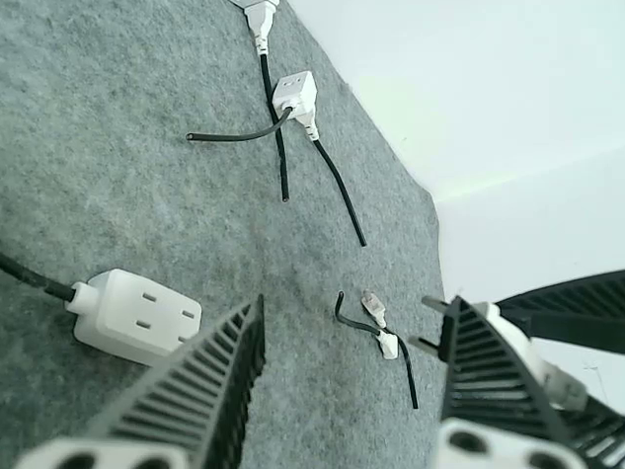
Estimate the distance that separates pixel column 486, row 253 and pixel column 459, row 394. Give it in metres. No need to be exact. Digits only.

0.55

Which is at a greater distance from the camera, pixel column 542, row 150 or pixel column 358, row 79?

pixel column 542, row 150

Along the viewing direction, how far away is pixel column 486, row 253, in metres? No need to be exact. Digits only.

0.60

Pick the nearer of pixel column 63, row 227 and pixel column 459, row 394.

pixel column 459, row 394

